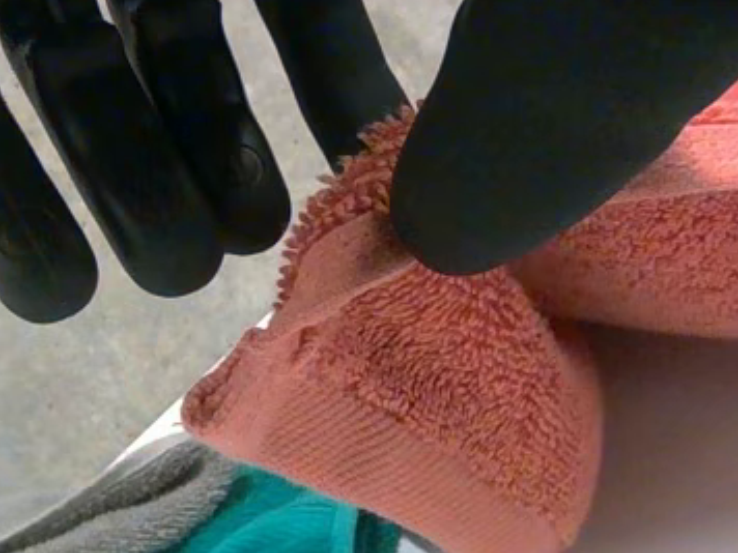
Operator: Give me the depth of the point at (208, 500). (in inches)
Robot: 12.8 in
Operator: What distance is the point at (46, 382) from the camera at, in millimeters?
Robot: 606 mm
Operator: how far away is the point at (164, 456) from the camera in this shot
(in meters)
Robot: 0.331 m
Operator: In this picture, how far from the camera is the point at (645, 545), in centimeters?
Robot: 24.7 cm
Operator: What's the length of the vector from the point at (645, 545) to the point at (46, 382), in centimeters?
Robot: 48.8 cm
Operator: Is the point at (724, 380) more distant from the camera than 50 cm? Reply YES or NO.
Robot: NO
